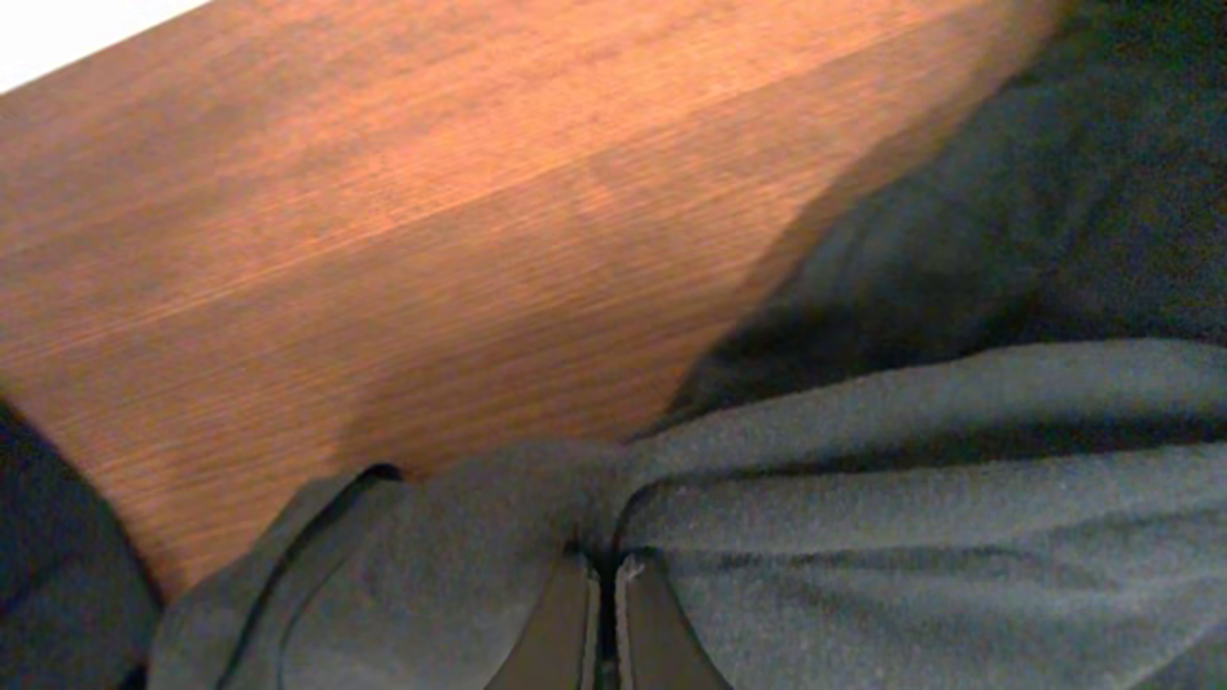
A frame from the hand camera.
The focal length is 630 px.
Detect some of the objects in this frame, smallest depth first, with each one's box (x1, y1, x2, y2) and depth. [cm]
black cloth: [658, 0, 1227, 429]; 20.7 cm
black cloth: [0, 404, 161, 690]; 23.5 cm

